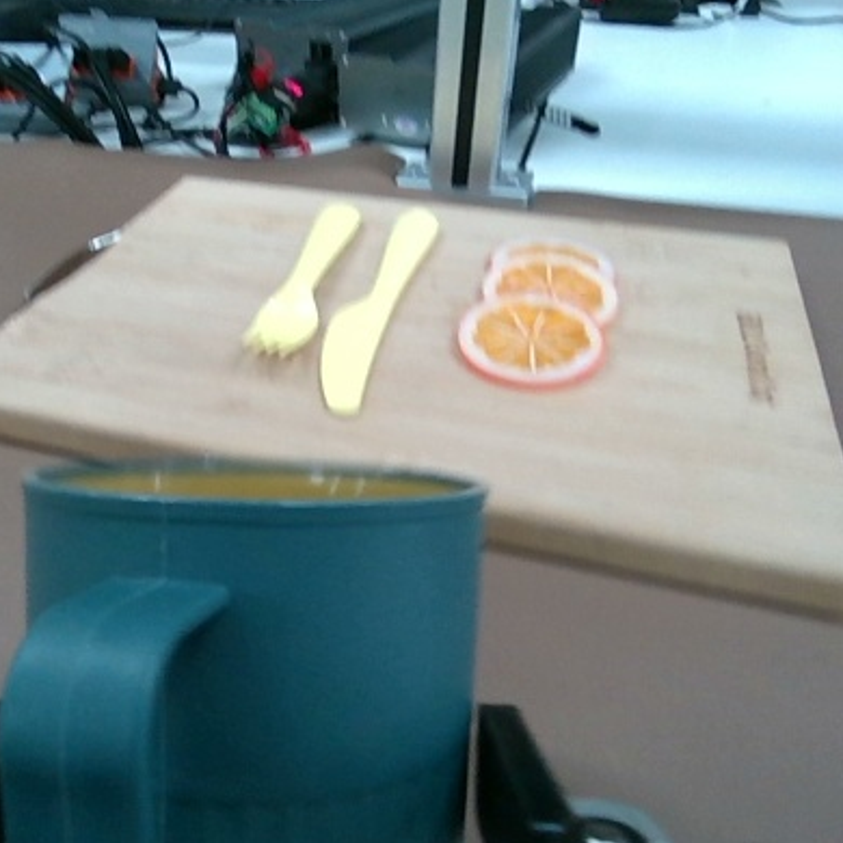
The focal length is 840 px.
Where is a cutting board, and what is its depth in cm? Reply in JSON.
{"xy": [690, 465], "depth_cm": 27.7}
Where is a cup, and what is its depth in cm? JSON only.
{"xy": [234, 723], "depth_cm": 11.5}
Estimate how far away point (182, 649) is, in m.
0.11
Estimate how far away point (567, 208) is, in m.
0.49
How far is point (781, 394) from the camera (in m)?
0.31
